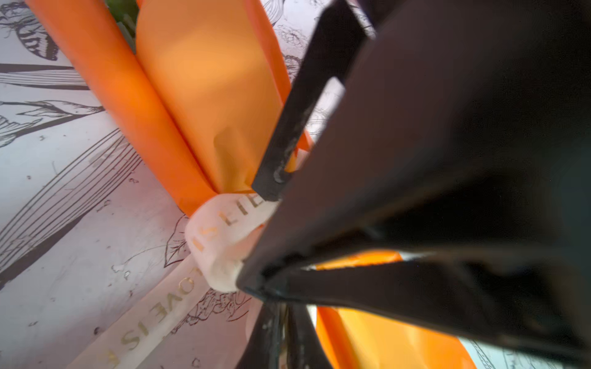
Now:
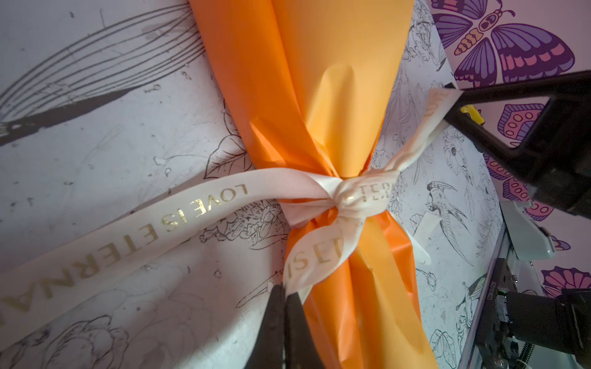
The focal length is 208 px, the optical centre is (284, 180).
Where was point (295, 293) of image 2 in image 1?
moved
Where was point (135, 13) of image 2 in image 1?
[82, 151]
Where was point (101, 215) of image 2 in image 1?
[65, 344]
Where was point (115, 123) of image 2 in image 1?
[72, 250]
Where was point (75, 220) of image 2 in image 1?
[41, 358]
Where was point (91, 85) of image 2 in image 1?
[48, 226]
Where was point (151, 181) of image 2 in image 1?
[111, 291]
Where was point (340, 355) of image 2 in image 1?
out of view
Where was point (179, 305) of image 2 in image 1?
out of view
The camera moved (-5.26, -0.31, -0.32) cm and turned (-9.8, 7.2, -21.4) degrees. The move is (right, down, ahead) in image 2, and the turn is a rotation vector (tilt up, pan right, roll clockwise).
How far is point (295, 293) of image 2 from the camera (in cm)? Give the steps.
In image 1: it moved, so can't triangulate
Depth by eye ≈ 8.5 cm
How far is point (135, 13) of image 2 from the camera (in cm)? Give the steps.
In image 1: (82, 151)
Lens distortion: small, but non-square pixels can throw off triangulation
Depth by eye ≈ 12.7 cm
